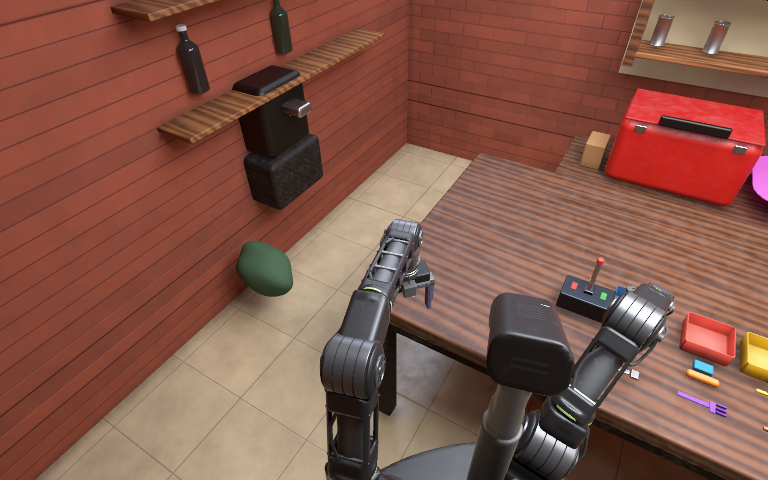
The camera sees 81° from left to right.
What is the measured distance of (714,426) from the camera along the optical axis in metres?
1.21

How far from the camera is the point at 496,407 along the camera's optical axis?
538 mm

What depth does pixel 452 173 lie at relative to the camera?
11.731ft

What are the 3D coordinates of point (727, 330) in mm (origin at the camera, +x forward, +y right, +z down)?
(1409, 1077, 284)

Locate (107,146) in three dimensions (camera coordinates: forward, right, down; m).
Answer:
(1.687, -1.037, -0.351)

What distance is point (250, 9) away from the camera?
2044 millimetres

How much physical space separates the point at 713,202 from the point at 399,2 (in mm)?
2280

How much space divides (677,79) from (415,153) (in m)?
1.89

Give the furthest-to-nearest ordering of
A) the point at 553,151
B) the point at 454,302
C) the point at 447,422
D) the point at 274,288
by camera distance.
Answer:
the point at 553,151
the point at 274,288
the point at 447,422
the point at 454,302

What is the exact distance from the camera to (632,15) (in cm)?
258.0

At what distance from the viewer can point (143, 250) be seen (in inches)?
77.70

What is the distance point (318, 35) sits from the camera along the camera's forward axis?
2498 mm

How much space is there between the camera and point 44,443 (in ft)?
6.12

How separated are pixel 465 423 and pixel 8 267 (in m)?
1.87

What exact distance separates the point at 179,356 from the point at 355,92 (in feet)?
6.33

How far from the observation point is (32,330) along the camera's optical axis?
1.67 meters

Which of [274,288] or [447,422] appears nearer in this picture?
[447,422]

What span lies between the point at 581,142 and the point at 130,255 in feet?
8.05

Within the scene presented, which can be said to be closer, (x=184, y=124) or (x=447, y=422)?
(x=184, y=124)

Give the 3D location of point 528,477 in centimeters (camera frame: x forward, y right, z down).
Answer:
(92.0, 29.6, 48.6)

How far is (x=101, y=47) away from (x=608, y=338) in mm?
1788

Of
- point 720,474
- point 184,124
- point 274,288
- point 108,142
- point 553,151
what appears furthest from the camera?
point 553,151

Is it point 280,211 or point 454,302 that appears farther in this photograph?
point 280,211
